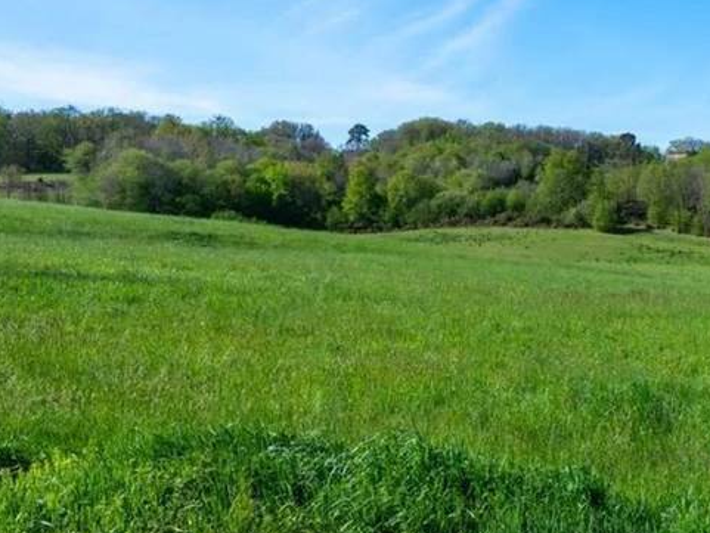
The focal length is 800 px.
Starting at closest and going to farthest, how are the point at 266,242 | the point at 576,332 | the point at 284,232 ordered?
the point at 576,332 → the point at 266,242 → the point at 284,232

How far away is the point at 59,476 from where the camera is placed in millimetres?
4972

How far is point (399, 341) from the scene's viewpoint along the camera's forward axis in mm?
12743

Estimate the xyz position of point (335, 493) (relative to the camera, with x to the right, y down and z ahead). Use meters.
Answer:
(-0.11, 1.38, 4.80)

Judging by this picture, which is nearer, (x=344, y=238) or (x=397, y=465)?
(x=397, y=465)

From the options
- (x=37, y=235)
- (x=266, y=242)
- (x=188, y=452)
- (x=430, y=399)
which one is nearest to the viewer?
(x=188, y=452)

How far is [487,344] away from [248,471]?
8.72m

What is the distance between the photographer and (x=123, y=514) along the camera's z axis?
14.4 ft

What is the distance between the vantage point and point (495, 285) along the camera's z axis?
29004mm

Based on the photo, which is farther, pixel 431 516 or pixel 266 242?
pixel 266 242

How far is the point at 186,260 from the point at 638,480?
2439cm

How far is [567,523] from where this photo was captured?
4.63 metres

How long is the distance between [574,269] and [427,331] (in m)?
36.9

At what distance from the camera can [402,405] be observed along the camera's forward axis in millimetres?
8329

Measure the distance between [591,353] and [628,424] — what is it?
205 inches

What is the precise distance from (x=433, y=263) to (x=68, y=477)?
3900 centimetres

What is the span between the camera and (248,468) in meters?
5.03

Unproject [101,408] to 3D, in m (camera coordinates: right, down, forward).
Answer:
(-2.25, 1.26, 7.07)

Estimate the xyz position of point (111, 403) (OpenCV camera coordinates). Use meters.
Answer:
(-2.23, 1.27, 7.32)

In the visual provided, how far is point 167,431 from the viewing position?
228 inches

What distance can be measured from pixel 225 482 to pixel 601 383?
261 inches

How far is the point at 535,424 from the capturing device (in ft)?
25.8

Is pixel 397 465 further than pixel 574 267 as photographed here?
No
